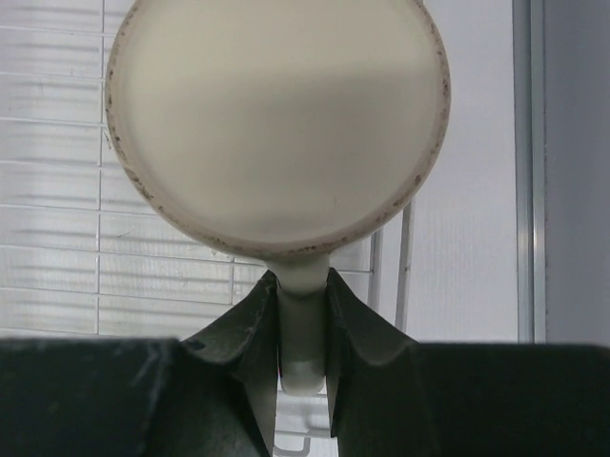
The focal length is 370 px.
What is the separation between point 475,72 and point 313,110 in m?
0.215

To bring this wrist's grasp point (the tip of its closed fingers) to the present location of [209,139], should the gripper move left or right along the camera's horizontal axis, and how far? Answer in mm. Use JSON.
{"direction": "left", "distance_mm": 24}

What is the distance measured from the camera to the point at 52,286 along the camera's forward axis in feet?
0.893

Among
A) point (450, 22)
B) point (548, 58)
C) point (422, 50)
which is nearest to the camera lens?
point (422, 50)

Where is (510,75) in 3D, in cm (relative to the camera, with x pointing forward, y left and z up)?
(25.8, -14.3, 10.9)

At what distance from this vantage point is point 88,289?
0.272m

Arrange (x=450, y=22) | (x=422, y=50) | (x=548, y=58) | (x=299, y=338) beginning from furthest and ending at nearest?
(x=548, y=58)
(x=450, y=22)
(x=299, y=338)
(x=422, y=50)

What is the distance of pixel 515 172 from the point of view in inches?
10.31

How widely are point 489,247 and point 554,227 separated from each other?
5.3 centimetres

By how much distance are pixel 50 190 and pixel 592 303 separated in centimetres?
38.7

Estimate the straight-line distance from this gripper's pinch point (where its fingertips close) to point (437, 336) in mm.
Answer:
164

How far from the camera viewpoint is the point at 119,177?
26.7 cm

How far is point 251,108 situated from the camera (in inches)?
3.83

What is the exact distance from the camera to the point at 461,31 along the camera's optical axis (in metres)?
0.258

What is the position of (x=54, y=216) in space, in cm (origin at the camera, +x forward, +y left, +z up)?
(26.9, 18.4, 1.1)

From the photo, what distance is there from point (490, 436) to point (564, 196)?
301mm

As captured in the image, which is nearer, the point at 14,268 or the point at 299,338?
the point at 299,338

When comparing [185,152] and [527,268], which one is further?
[527,268]

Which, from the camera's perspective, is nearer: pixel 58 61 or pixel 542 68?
pixel 58 61

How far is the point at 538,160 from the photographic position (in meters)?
0.277

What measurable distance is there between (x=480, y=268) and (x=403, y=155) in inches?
7.94

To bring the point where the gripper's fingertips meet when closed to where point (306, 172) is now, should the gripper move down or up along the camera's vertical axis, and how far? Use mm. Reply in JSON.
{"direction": "up", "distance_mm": 33}

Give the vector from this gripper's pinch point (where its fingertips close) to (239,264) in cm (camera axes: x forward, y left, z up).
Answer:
(11.9, 4.7, -0.6)

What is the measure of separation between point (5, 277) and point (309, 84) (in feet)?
0.966

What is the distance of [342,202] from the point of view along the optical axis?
9.7 cm

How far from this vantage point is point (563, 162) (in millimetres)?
273

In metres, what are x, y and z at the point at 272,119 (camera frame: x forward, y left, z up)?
(0.097, 0.009, 0.029)
